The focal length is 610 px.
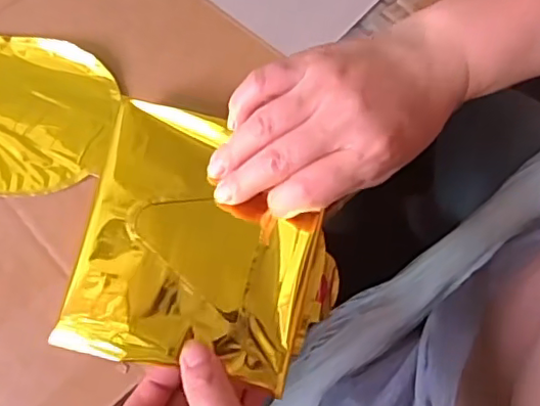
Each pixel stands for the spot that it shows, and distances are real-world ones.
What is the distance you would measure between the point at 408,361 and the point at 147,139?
28.2cm

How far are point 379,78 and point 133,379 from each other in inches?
7.88

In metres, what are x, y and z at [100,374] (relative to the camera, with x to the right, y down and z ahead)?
(-0.090, 0.091, 0.323)

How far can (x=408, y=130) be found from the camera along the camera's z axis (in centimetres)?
30.2

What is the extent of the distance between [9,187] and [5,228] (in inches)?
0.97

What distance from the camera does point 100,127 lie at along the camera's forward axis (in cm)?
37.6

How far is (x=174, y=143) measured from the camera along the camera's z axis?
347 millimetres

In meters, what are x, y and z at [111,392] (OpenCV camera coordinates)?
(-0.083, 0.099, 0.319)

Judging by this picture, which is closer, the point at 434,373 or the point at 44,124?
the point at 44,124

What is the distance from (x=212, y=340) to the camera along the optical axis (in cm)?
31.9

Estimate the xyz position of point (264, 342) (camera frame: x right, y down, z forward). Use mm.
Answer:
(-3, 74, 324)

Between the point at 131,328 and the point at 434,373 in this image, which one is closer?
the point at 131,328

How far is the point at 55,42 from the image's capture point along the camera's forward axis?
0.389 meters

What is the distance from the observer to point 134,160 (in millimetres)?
345

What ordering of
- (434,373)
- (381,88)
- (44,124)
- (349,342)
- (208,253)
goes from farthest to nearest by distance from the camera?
(349,342), (434,373), (44,124), (208,253), (381,88)

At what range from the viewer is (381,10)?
1.366 feet

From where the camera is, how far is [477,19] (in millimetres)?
322

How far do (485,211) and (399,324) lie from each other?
0.136m

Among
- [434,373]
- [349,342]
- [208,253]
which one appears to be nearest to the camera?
[208,253]

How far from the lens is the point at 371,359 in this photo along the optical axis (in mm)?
527

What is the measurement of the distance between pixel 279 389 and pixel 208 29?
233 millimetres

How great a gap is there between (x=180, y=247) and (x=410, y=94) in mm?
145
